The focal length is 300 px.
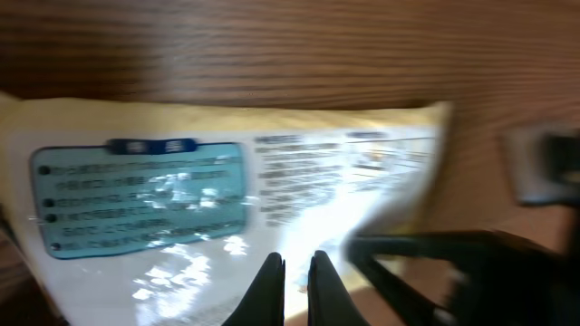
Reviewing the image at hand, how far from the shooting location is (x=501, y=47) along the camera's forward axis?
24.1cm

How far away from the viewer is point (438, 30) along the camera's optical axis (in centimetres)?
20.1

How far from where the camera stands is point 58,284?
0.119 m

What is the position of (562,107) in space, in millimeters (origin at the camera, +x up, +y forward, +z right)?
(63, 322, 300)

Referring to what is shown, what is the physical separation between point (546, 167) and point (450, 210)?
141 millimetres

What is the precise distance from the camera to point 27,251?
11.3 cm

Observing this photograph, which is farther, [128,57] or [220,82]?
[220,82]

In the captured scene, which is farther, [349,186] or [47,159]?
[349,186]

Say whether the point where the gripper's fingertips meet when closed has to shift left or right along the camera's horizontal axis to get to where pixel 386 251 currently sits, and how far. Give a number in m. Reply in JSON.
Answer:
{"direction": "right", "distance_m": 0.057}

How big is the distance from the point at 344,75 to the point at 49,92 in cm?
14.0

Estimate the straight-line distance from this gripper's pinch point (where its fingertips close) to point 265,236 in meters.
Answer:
0.061

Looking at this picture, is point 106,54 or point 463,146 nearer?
point 106,54

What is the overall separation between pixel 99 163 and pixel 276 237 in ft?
0.295

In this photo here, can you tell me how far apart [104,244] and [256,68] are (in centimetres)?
10.4

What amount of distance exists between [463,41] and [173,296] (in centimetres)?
25.2

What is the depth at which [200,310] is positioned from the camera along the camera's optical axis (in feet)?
0.496

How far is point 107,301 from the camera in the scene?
0.128m

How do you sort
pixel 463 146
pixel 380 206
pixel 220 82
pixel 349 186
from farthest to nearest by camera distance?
1. pixel 463 146
2. pixel 380 206
3. pixel 349 186
4. pixel 220 82

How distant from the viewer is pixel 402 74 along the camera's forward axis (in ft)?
0.638

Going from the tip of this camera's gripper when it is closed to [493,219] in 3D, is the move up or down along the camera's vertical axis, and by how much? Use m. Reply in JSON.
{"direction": "down", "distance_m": 0.026}

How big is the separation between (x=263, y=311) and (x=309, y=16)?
142 mm

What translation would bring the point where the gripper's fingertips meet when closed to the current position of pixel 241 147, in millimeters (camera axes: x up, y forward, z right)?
(42, 42, -22)

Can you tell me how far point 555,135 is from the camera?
0.135 m

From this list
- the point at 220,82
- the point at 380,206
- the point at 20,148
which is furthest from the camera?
the point at 380,206

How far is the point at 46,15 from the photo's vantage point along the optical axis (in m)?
0.104

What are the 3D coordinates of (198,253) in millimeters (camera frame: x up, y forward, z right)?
(-43, 140, -44)

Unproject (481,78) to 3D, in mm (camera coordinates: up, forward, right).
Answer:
(70, 239, 156)
